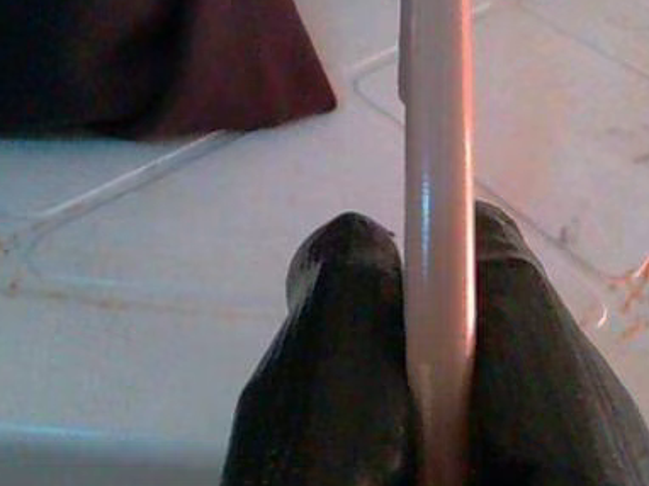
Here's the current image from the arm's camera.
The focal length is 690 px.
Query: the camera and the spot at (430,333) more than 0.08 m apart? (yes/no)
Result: No
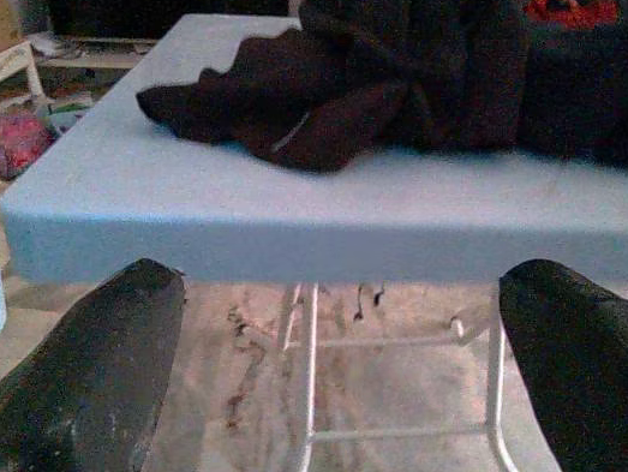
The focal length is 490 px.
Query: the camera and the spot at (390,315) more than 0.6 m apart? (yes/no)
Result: Yes
